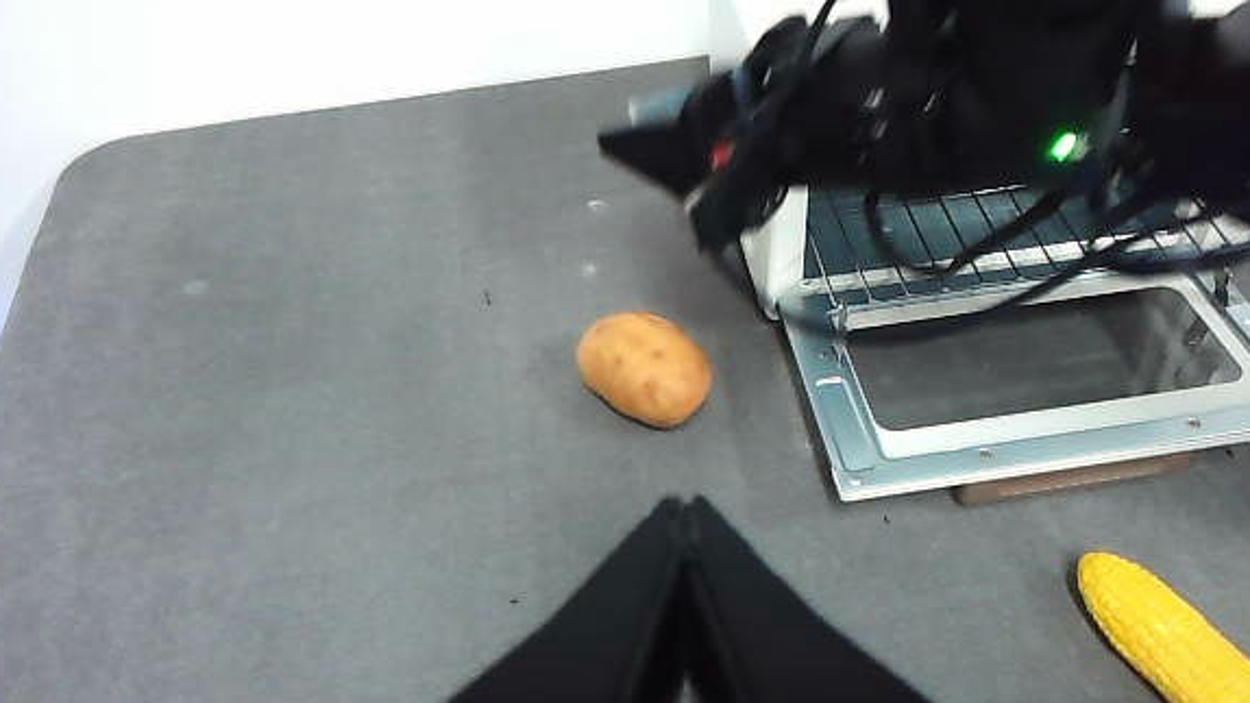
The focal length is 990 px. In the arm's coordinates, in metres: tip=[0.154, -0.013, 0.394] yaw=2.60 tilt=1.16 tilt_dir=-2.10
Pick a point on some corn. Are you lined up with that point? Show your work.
Corn: pixel (1172, 645)
Where the gripper would land if it went straight down: below the picture
Offset right in the picture ~ 0.224 m
Offset up in the picture ~ 0.170 m
Picture right, in the arm's axes = (cos(yaw), sin(yaw)) = (cos(2.60), sin(2.60)) = (-0.857, 0.516)
Picture up, in the arm's axes = (-sin(yaw), cos(yaw)) = (-0.516, -0.857)
Move = offset right * picture right + offset up * picture up = 0.224 * (-0.857, 0.516) + 0.170 * (-0.516, -0.857) = (-0.280, -0.030) m
Target = tip + move = (0.154, -0.013) + (-0.280, -0.030) = (-0.126, -0.043) m
Length of the move = sqrt((-0.280)**2 + (-0.030)**2) = 0.282 m
Lined up (within 0.02 m)? 0.282 >= 0.02, so no
